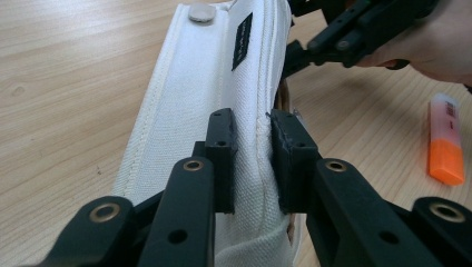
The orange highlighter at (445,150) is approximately 2.8 centimeters in width.
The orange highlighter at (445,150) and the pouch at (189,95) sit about 23.7 centimeters from each other.
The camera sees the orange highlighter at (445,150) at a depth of 22.0 centimeters.
